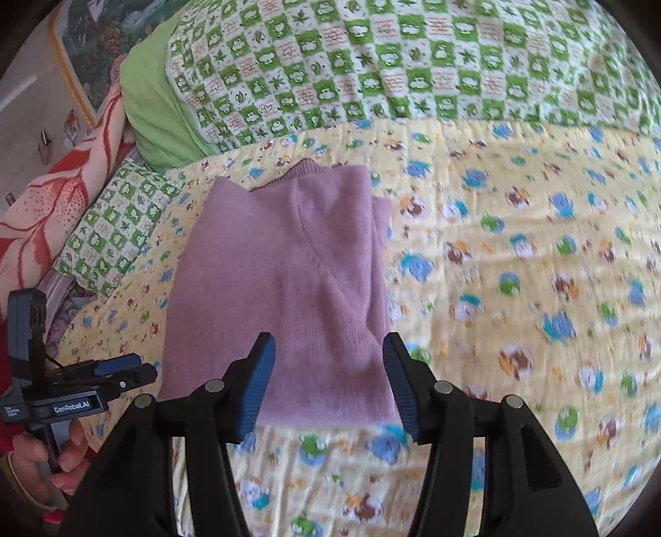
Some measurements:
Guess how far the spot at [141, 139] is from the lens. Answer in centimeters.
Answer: around 49 cm
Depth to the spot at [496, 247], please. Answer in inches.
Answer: around 9 in
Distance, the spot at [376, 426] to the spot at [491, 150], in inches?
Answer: around 14 in
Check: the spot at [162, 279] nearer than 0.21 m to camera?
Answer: nope
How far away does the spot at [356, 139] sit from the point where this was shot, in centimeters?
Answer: around 36 cm
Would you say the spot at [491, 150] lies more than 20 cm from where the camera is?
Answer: yep
